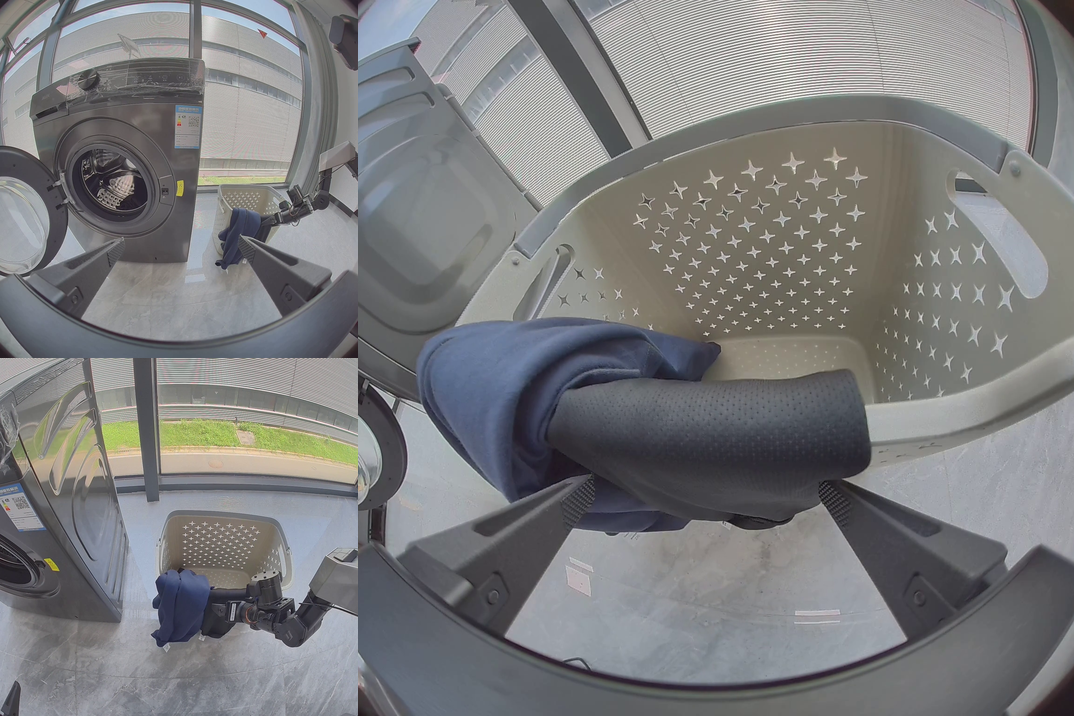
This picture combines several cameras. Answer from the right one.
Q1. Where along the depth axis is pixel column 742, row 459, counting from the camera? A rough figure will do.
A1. Somewhere near 6 cm.

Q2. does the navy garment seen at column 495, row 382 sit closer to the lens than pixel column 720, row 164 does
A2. yes

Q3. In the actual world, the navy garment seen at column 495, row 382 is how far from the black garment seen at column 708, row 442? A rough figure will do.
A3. Around 8 cm, point to point.

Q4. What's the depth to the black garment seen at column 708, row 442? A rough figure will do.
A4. Approximately 7 cm.

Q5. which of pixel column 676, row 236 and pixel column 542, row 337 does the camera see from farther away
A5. Pixel column 676, row 236 is the farther one.

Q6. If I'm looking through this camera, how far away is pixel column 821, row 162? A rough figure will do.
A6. 18 cm.

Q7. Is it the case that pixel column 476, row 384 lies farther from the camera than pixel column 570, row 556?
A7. no

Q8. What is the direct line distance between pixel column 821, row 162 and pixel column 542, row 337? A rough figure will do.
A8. ~26 cm

